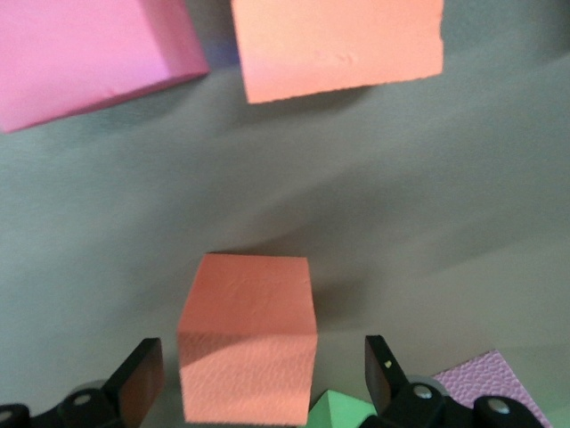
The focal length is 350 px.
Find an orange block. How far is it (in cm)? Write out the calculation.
Location: (248, 325)
Opposite edges: (177, 337), (316, 341)
Size in pixels = √((316 - 177)² + (341 - 337)²) = 139 px
Real size ≈ 5.8 cm
Distance = focal length · real size / size in pixels = 350 · 5.8 / 139 = 14.6 cm
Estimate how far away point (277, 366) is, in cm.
14.6
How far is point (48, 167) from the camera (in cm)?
17.6
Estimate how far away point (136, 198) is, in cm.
18.3
